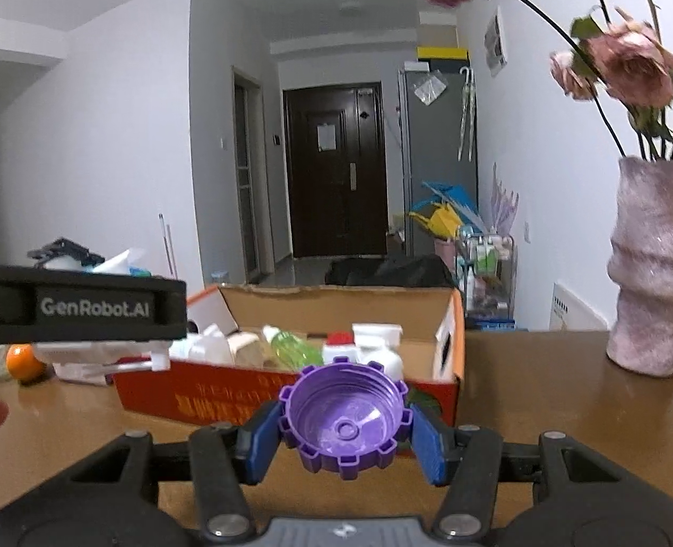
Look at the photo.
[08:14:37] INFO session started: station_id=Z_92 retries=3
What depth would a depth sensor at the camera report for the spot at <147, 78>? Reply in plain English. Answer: The image puts the spot at <147, 78> at a depth of 8.0 feet.
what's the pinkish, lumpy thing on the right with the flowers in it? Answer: it's a tall vase with a bumpy surface.
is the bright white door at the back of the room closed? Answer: the door at the back is closed, but it's dark brown rather than white.
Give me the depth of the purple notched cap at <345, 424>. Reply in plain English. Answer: The distance between the camera and the purple notched cap at <345, 424> comes out to 0.5 feet.
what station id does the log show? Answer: the station id is Z_92.
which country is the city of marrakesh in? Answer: morocco
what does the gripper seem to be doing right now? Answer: holding up a purple notched cap
